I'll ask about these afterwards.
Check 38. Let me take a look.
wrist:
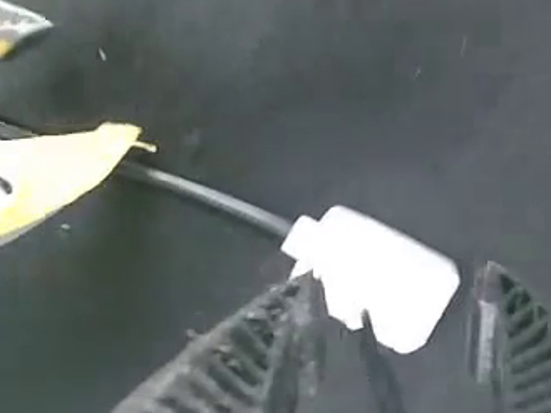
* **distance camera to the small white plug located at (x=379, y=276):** 25.7 cm.
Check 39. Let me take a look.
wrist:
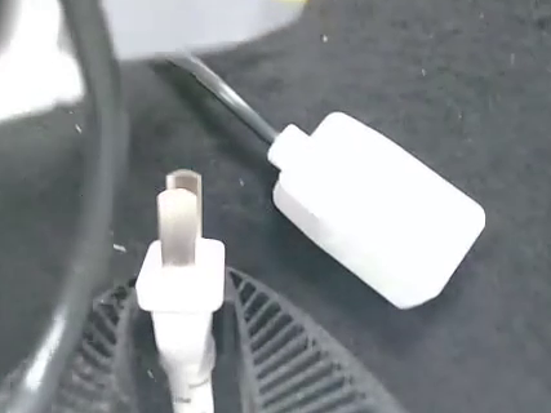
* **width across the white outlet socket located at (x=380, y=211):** 3.3 cm.
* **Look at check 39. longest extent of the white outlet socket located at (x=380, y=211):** 5.6 cm.
